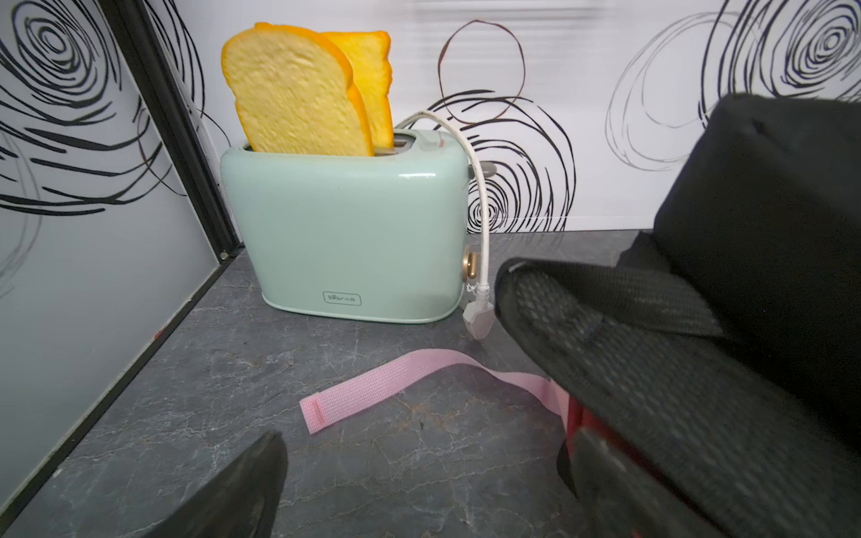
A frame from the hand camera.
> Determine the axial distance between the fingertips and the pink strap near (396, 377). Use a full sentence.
Depth-wise, along the approach, the pink strap near (396, 377) lies in front of the fingers by 133 millimetres.
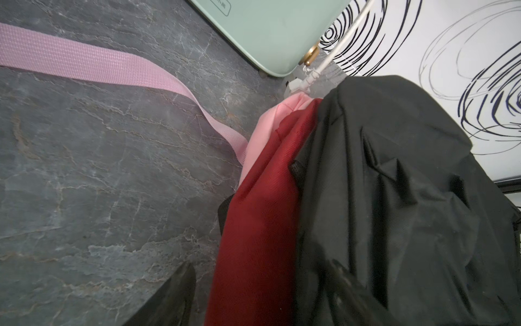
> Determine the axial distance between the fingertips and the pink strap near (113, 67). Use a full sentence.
Depth-wise, along the approach, the pink strap near (113, 67) lies in front of the fingers by 119 millimetres.
